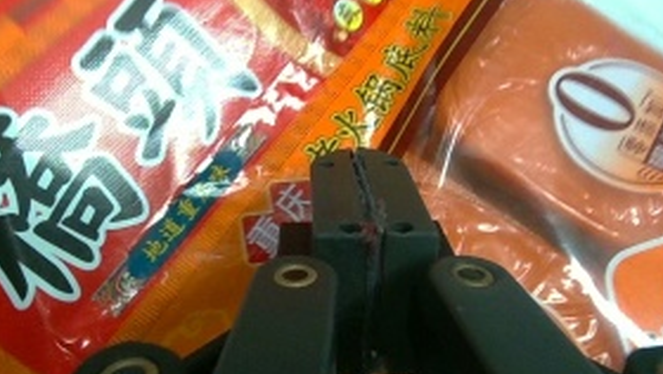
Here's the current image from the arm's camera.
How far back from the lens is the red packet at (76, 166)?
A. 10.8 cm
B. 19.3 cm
A. 10.8 cm
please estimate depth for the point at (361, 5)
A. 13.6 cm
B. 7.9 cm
A. 13.6 cm
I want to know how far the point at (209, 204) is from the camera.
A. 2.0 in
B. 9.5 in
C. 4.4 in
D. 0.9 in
C. 4.4 in
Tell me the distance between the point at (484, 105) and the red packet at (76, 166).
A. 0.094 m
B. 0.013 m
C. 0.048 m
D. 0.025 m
A. 0.094 m
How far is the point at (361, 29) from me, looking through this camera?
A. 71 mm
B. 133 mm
B. 133 mm
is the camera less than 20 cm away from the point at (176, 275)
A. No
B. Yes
B. Yes
